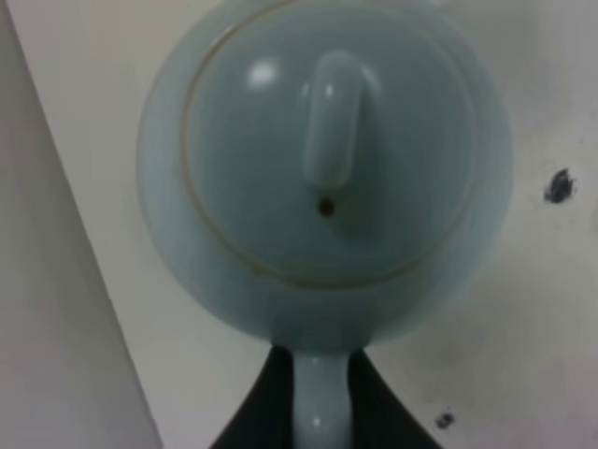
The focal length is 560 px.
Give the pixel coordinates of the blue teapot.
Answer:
(322, 179)

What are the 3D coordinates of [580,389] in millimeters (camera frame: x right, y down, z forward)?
(101, 59, 209)

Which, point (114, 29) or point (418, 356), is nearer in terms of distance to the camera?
point (418, 356)

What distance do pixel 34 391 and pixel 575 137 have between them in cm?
33.1

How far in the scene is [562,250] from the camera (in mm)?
199

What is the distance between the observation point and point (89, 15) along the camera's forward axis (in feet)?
0.966

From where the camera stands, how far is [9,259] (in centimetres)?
35.2

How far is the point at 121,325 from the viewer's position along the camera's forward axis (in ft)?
1.137

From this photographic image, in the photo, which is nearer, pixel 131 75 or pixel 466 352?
pixel 466 352

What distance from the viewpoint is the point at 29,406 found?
0.351 m

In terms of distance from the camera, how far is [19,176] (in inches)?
13.90

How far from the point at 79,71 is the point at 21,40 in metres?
0.051

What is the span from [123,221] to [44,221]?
0.227ft

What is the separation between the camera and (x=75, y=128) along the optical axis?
32.3cm

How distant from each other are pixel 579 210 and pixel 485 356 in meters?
0.069

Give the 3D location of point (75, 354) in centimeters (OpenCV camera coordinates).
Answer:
(-14.4, 8.0, 36.1)

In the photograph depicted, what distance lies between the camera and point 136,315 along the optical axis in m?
0.337

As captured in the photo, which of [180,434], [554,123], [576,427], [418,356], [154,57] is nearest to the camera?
[554,123]
